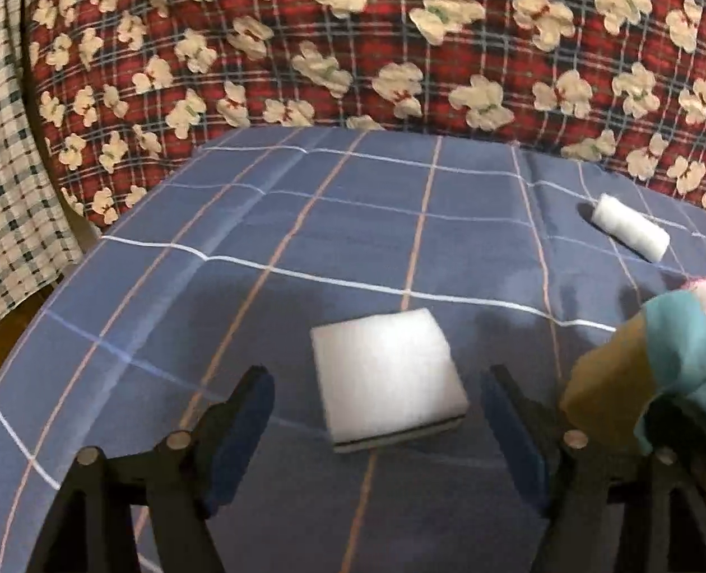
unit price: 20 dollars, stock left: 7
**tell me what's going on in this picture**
a dark two-fingered gripper is reaching over a blue cloth with white and orange lines, with a white block sitting between its fingers. a small white roll lies further back on the right, and part of a tan and teal thing shows at the right edge. behind it all is red plaid fabric with pale flowers.

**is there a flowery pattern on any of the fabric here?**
yes, the red plaid fabric at the back has cream flowers on it.

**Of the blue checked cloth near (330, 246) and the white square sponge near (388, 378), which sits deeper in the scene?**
blue checked cloth

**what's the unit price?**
the unit price is 20 dollars.

